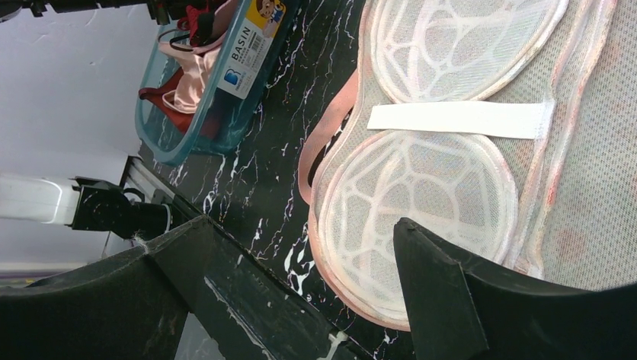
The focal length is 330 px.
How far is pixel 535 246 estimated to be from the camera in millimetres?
195

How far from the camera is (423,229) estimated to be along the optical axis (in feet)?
0.402

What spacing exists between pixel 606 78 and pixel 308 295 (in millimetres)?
282

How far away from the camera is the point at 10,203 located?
0.398 m

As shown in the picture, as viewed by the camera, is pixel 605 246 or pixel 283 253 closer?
pixel 605 246

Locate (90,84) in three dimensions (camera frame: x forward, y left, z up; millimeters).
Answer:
(673, 468, 195)

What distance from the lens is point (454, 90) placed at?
0.813 feet

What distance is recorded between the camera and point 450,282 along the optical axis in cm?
8.7

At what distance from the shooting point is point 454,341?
85mm

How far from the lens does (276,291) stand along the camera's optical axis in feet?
1.179

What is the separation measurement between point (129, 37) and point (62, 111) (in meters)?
0.201

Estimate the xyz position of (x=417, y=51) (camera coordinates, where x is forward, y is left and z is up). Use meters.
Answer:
(0.285, -0.085, 0.111)

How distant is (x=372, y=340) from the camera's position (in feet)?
0.878

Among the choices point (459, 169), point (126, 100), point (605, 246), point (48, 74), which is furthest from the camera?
point (126, 100)

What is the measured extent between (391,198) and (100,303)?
0.230 m

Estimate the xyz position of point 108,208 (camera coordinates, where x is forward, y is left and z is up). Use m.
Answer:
(0.462, 0.297, -0.040)

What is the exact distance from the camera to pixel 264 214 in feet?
1.295

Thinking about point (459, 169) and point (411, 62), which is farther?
point (411, 62)

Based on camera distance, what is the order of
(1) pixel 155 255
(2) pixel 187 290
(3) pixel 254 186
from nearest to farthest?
(1) pixel 155 255 → (2) pixel 187 290 → (3) pixel 254 186

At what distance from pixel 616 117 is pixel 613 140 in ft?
0.045

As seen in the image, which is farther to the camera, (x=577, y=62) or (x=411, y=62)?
(x=411, y=62)

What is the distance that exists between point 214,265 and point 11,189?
260mm

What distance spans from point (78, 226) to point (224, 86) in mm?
283
